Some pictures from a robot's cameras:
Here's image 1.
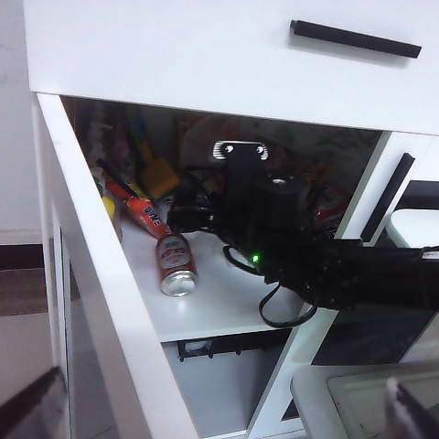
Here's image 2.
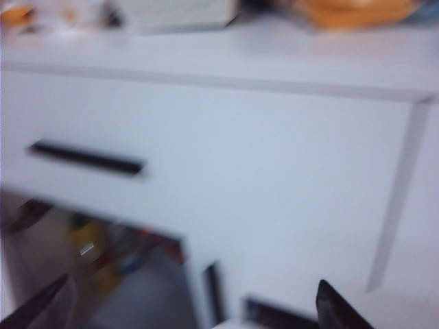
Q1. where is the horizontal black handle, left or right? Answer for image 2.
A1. left

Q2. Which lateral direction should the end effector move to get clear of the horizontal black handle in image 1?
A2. left

